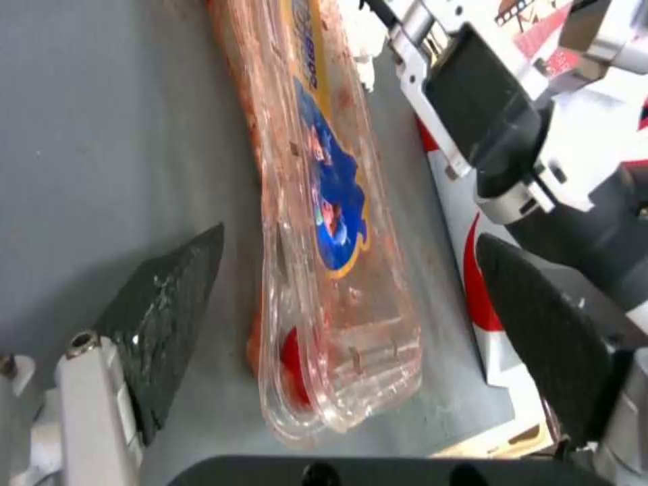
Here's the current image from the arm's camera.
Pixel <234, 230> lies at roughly 5.4 in from the camera.
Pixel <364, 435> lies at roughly 6.5 in from the camera.
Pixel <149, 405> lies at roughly 3.1 in from the camera.
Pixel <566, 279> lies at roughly 3.5 in from the camera.
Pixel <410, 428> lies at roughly 8.0 in from the camera.
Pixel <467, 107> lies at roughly 5.0 in from the camera.
